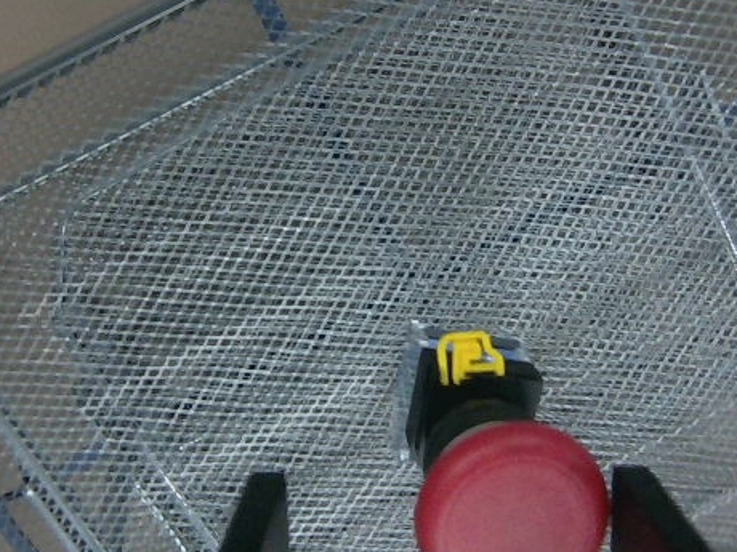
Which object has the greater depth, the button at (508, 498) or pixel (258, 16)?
pixel (258, 16)
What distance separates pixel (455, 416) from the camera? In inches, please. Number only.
7.8
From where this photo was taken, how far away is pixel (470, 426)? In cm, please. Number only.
19.2
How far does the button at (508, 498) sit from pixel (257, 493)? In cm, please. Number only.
5.4
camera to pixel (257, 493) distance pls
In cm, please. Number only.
14.5
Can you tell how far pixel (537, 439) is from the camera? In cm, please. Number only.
16.1
